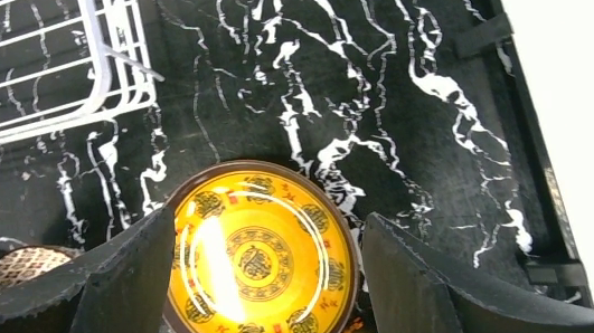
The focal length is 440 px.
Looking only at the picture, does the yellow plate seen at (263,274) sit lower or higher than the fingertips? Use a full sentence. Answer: The yellow plate seen at (263,274) is lower in the picture.
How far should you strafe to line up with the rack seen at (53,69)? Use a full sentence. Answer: The lateral offset of the rack seen at (53,69) from the gripper fingertips is 17.0 centimeters left.
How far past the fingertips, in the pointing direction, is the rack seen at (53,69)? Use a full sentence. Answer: Along the gripper's pointing direction, the rack seen at (53,69) lies ahead of the fingertips by 20.2 centimeters.
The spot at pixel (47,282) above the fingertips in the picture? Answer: No.
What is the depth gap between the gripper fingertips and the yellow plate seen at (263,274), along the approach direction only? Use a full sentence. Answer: The along-axis distance from the fingertips to the yellow plate seen at (263,274) works out to 6.3 centimeters.
